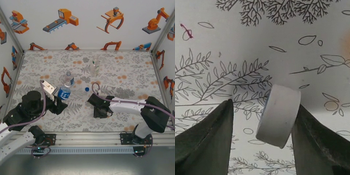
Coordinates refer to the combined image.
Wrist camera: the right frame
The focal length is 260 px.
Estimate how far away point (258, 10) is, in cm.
11.8
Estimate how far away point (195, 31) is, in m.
0.128
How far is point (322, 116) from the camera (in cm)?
15.0
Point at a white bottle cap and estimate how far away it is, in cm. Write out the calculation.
Pixel: (277, 115)
Edge pixels: (269, 143), (288, 88)
Apparent size = √((288 - 269)² + (143 - 88)²) = 58 px
True size ≈ 3.0 cm
Depth = focal length · true size / apparent size = 260 · 3.0 / 58 = 13.4 cm
